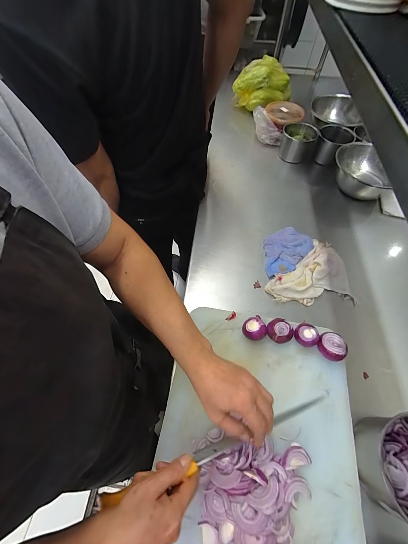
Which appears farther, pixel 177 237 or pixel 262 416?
pixel 177 237

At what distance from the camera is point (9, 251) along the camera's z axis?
16.6 centimetres

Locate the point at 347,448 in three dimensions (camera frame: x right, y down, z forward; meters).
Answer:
(0.253, 0.311, 0.404)

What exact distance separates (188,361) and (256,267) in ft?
1.217

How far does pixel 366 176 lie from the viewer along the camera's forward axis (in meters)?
0.825

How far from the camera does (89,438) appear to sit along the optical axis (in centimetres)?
24.2

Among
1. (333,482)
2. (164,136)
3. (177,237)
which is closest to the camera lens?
(333,482)

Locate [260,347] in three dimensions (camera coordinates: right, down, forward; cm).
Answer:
(12.1, 16.2, 49.4)

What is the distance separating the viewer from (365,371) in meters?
0.497

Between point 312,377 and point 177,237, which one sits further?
point 177,237

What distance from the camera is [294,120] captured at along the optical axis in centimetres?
87.1

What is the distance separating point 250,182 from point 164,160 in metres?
0.326

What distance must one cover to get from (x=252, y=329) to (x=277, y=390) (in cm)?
12.5

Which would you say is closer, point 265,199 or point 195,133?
point 195,133

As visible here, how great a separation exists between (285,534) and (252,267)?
1.625ft

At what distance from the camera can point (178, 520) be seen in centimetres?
27.6

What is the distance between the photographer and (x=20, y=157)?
180 millimetres

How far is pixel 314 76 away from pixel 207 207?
1.278 meters

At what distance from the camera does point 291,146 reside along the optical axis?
2.728 feet

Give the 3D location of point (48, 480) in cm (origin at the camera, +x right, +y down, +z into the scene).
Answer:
(-15.2, 20.4, 22.4)

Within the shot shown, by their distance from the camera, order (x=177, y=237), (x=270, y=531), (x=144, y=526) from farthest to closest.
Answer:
(x=177, y=237)
(x=270, y=531)
(x=144, y=526)

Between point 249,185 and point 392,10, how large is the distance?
45.0cm

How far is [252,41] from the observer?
157.1 cm
